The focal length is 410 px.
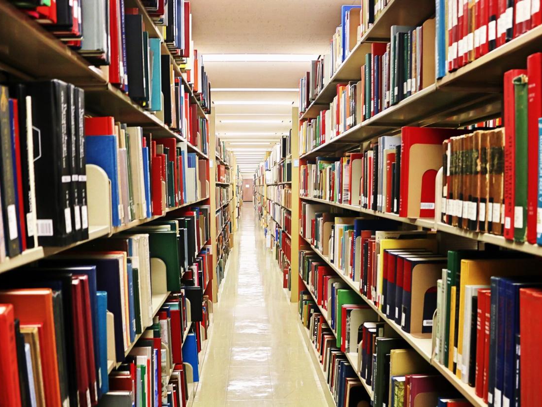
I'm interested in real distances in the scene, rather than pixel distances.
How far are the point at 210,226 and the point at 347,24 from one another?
264cm

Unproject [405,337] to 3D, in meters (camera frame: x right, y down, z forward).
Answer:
(0.50, 0.50, 1.54)

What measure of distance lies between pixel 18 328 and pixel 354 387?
6.23 ft

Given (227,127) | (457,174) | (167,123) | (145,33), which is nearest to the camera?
(457,174)

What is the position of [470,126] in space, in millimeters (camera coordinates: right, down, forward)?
(1041, -405, 2167)

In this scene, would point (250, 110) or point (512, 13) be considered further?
point (250, 110)

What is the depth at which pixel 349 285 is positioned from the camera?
8.39 feet

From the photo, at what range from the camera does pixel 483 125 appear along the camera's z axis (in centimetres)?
225

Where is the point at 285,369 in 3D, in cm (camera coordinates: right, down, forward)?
(12, 134, 331)

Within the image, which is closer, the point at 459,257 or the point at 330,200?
the point at 459,257

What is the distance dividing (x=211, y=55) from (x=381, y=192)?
3.12 m

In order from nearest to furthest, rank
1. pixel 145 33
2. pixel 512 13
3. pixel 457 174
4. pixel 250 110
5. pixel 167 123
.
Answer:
1. pixel 512 13
2. pixel 457 174
3. pixel 145 33
4. pixel 167 123
5. pixel 250 110

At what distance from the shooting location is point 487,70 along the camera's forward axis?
44.8 inches

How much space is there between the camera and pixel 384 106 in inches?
72.4

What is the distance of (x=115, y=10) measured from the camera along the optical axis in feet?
4.36

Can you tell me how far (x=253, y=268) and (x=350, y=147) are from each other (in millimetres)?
3818

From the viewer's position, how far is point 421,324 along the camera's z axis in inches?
60.3

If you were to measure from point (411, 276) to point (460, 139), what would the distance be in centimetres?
58

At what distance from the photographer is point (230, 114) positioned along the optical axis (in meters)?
7.44

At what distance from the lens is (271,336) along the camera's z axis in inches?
157

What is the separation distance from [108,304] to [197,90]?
248cm

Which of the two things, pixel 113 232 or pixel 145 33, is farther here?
pixel 145 33

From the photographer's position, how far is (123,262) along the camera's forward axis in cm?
136
